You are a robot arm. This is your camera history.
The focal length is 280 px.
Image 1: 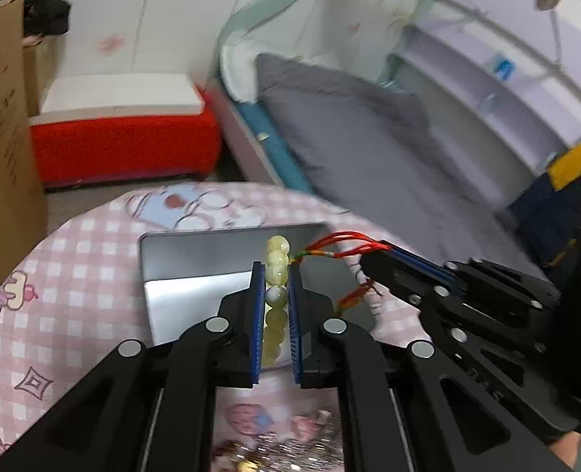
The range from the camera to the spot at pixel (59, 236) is 18.4 cm.
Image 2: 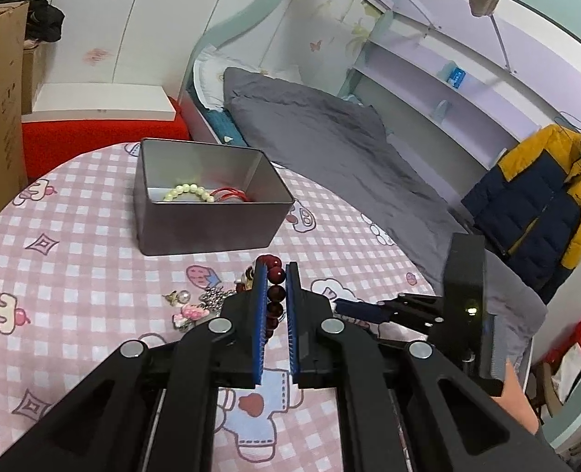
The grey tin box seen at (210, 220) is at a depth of 23.6 cm.
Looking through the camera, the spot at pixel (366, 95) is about 180.0 cm away.
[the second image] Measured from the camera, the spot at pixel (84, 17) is 67.5 cm away.
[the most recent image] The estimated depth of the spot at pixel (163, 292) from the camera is 22.0 cm.
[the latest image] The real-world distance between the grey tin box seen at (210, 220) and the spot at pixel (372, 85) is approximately 193.5 cm.
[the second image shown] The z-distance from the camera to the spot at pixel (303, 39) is 136.8 cm.
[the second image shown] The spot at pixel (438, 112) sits 136.1 cm from the camera.
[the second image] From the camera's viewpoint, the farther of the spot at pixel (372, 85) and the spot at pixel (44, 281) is the spot at pixel (372, 85).
